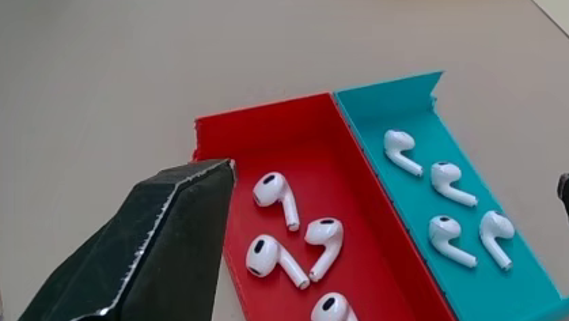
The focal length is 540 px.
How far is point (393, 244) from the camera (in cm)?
25.6
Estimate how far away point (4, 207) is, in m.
0.244
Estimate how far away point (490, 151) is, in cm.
32.4
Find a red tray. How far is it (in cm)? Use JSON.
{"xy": [300, 138], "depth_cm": 30.0}
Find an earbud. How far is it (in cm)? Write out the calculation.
Position in the image: (270, 189)
Opposite edges: (260, 179), (299, 219)
Span in pixels = √((299 − 260)² + (219 − 179)²) = 56 px
True span ≈ 2.8 cm
Distance = focal length × true span / span in pixels = 540 × 2.8 / 56 = 27.0 cm
